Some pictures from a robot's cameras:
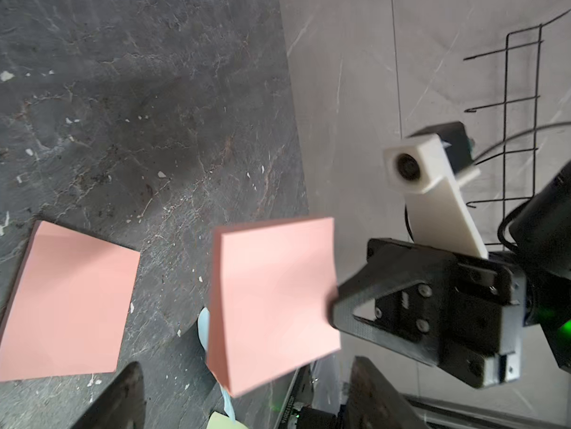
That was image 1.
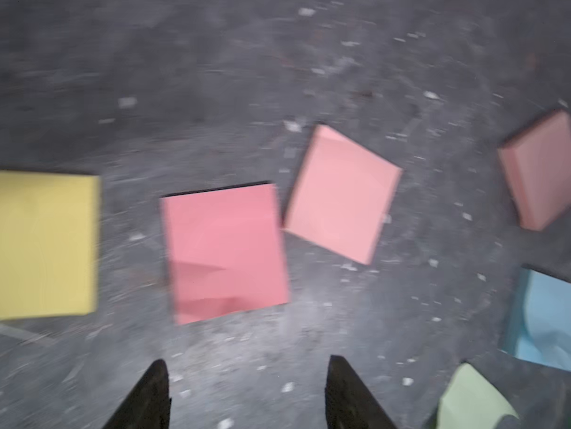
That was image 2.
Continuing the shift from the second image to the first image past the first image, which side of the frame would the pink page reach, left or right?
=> Left
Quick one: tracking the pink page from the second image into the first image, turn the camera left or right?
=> Left
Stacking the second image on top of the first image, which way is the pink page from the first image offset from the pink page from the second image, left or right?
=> Left
